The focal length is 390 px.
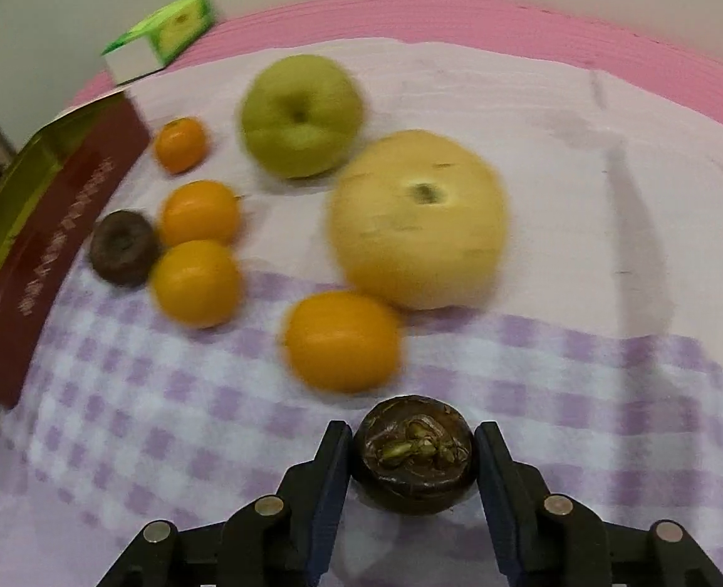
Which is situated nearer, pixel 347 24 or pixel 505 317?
pixel 505 317

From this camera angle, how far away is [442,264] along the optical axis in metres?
0.113

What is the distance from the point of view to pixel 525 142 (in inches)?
7.46

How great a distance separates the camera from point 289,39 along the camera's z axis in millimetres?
320

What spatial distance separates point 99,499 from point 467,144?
0.839 feet

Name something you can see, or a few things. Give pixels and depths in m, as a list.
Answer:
- green apple (302,114): 0.165 m
- dark brown mangosteen (413,454): 0.099 m
- yellow pear (419,220): 0.114 m

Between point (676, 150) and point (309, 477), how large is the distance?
27.5 cm

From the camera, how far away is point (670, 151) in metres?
0.177

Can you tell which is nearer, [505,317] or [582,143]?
[505,317]

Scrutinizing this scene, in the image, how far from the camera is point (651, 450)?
0.319 ft

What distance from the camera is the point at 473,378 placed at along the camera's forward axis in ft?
0.430

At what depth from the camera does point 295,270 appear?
0.168 metres

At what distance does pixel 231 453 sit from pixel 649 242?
194 mm

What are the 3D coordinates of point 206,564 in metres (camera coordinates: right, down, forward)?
(-0.036, 0.056, 0.063)

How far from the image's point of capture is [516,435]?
11.8 centimetres

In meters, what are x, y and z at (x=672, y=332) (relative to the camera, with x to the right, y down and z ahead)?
(0.116, 0.012, 0.110)

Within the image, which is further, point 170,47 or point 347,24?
point 170,47

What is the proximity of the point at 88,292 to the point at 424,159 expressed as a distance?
0.660 ft
